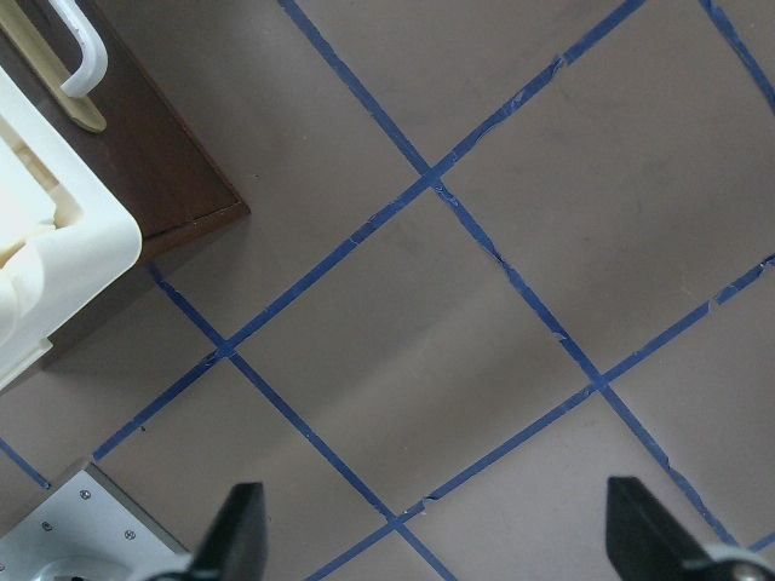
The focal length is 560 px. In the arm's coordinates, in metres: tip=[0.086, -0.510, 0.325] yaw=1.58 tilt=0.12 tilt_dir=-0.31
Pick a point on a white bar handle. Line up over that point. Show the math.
White bar handle: pixel (90, 73)
Where the gripper would land: (421, 276)
Gap right in the picture ≈ -0.176 m
Gap up in the picture ≈ 0.145 m
Picture right, in the arm's axes = (cos(yaw), sin(yaw)) = (cos(1.58), sin(1.58)) = (-0.009, 1.000)
Picture up, in the arm's axes = (-sin(yaw), cos(yaw)) = (-1.000, -0.009)
Move = gap right × picture right + gap up × picture up = -0.176 × (-0.009, 1.000) + 0.145 × (-1.000, -0.009) = (-0.143, -0.177) m
Target = tip + move = (0.086, -0.510) + (-0.143, -0.177) = (-0.057, -0.687) m
Distance to move = √((-0.143)² + (-0.177)²) = 0.228 m
Lined up to begin with (within 0.02 m)? 0.228 ≥ 0.02, so no
